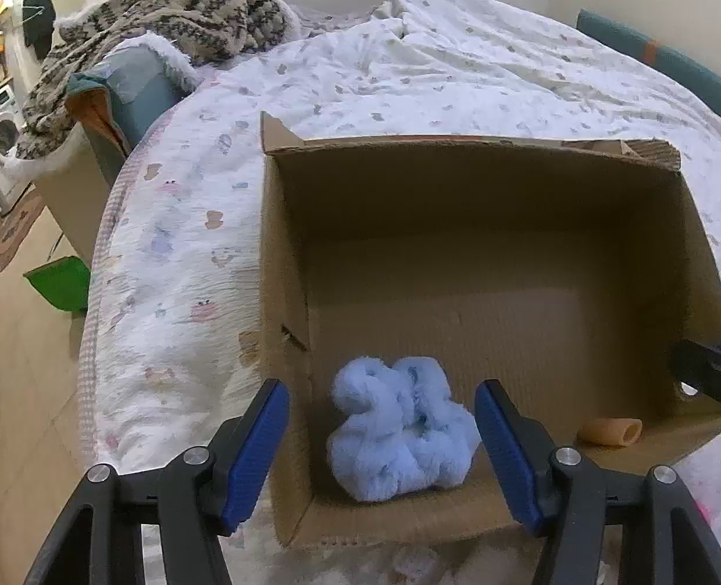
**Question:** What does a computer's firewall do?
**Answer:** A firewall monitors network traffic and blocks connections that its rules don't allow.

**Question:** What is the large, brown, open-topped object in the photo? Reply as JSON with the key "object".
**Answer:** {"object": "cardboard box"}

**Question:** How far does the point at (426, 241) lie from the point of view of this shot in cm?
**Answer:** 26.3cm.

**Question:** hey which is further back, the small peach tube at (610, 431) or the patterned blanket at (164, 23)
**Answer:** The patterned blanket.

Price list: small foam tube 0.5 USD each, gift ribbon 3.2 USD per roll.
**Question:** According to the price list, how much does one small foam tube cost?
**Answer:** One small foam tube costs 0.5 USD.

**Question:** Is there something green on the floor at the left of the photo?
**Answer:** Yes, there is

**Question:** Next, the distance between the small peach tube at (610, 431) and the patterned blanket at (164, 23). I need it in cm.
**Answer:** 78.2cm.

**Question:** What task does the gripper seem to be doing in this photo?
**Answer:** Picking up or placing items in a box

